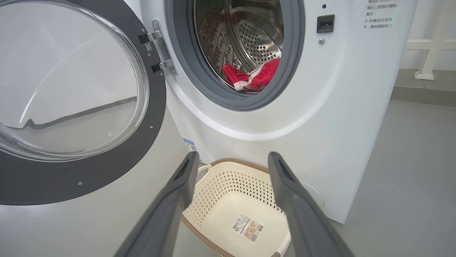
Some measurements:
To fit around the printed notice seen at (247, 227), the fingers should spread 5 centimetres.
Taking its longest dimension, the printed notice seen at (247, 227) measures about 8 centimetres.
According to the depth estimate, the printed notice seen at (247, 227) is 51 centimetres from the camera.
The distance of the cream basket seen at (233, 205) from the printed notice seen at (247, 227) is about 9 centimetres.
